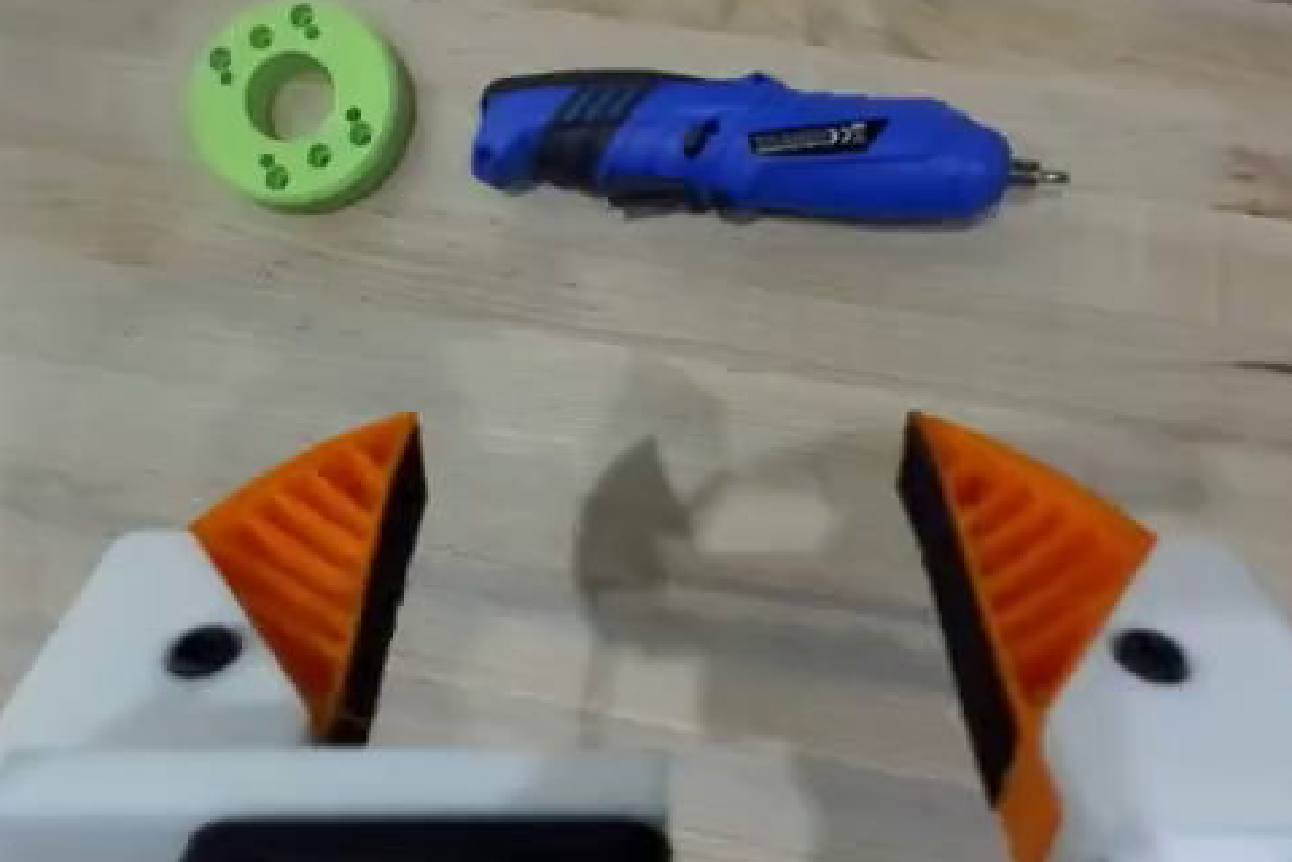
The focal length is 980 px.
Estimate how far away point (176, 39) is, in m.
0.432
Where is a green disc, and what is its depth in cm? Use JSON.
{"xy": [302, 173], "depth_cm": 40.0}
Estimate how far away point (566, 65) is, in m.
0.415
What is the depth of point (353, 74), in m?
0.402
